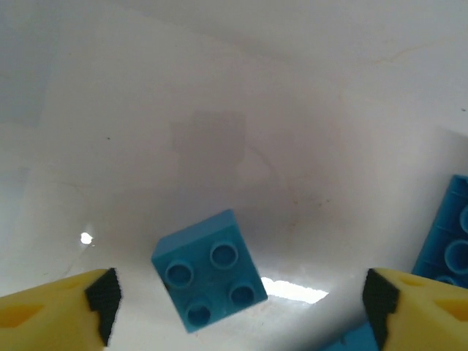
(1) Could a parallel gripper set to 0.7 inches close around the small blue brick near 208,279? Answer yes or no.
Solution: No.
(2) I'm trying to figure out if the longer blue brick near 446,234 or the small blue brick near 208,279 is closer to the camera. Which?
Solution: Between the longer blue brick near 446,234 and the small blue brick near 208,279, the one closer to the camera is the small blue brick.
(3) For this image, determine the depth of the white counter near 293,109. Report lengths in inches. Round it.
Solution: The scene depth at the white counter near 293,109 is 4 inches.
